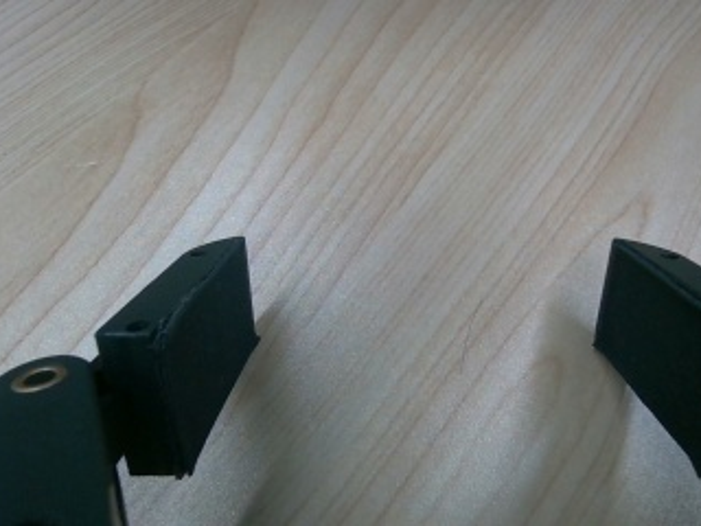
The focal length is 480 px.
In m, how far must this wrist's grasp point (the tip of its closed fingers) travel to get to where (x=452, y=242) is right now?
0.014

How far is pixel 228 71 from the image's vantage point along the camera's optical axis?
14.4 centimetres

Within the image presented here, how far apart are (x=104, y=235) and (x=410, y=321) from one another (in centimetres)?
7.8

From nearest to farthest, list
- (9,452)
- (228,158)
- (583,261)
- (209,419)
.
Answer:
(9,452) → (209,419) → (583,261) → (228,158)

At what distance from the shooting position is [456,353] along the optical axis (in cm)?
10.1

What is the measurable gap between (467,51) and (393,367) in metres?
0.100

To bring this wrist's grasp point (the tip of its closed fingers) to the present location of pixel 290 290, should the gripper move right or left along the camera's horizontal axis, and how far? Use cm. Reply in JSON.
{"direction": "left", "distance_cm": 3.2}

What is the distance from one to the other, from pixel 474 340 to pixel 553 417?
2.2cm

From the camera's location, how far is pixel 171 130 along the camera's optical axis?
0.135 meters

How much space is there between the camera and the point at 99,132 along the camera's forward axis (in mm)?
136

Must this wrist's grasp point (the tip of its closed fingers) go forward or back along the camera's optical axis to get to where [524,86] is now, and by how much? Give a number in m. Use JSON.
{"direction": "forward", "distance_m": 0.022}

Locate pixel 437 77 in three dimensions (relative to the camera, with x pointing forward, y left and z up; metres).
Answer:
(0.138, -0.026, 0.054)

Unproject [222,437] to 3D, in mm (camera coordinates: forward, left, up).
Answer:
(97, 25, -35)

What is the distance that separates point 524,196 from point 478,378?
0.049 meters

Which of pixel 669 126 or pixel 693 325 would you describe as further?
pixel 669 126

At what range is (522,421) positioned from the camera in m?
0.094

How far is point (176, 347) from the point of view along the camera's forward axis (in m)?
0.065

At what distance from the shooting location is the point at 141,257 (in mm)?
117

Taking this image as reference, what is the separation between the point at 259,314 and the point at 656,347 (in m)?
0.078

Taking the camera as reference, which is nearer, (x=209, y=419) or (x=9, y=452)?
(x=9, y=452)

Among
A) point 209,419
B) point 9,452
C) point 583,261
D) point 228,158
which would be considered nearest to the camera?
point 9,452

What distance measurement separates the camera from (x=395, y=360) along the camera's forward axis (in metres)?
0.101

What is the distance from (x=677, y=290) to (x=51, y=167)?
0.146 m

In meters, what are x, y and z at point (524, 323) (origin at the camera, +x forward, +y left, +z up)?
(0.103, -0.039, -0.013)

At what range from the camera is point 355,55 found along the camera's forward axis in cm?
14.4

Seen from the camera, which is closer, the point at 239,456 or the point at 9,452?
the point at 9,452

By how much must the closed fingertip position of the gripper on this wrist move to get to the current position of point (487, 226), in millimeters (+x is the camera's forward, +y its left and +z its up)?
(2, -15, 16)
